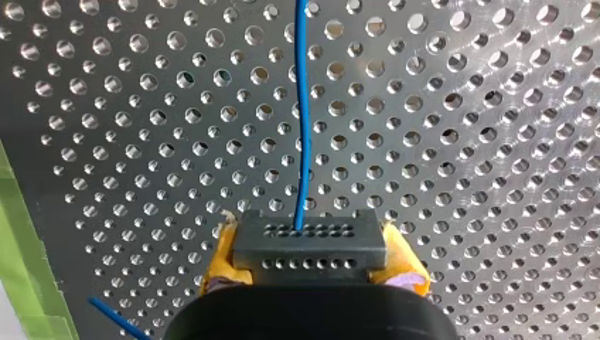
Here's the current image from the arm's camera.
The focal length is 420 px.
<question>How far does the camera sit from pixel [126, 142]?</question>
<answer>24.7 cm.</answer>
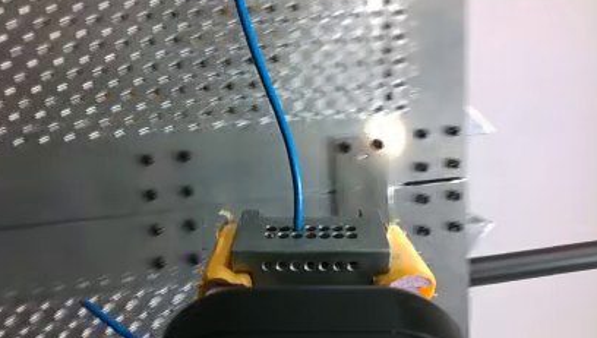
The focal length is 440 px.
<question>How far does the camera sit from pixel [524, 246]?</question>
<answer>46.7 cm.</answer>
